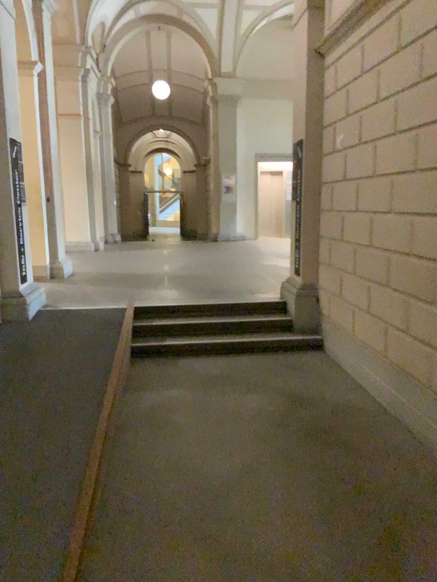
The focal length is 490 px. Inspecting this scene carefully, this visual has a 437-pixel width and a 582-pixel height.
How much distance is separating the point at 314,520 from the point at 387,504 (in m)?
0.43

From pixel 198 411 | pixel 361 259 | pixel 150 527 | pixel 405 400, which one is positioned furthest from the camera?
pixel 361 259

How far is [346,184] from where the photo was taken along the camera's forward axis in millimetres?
4418

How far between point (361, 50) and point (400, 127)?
103cm

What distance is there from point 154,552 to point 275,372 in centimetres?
252

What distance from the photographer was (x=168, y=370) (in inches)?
182

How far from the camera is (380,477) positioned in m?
2.81

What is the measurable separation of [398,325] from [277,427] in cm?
115

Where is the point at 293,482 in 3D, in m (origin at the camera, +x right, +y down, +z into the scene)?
(0.43, 1.12, 2.76)

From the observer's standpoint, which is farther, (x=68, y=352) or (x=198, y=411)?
(x=68, y=352)

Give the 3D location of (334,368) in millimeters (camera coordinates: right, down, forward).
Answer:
(1137, 815, 4727)

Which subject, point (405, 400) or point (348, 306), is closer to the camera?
point (405, 400)

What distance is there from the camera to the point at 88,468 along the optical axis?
8.84ft

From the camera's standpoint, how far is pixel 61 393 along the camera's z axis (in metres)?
3.50

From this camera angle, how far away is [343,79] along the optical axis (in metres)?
4.39

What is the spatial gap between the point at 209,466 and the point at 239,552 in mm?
734

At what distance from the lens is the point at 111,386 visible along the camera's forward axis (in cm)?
366

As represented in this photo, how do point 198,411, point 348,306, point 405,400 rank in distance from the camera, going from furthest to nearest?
point 348,306, point 198,411, point 405,400

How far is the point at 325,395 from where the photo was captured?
3990 mm

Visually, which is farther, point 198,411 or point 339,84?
point 339,84

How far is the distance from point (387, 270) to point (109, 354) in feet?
7.85

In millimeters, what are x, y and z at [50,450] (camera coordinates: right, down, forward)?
(-976, 966, 2834)

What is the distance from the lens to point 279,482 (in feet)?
9.06
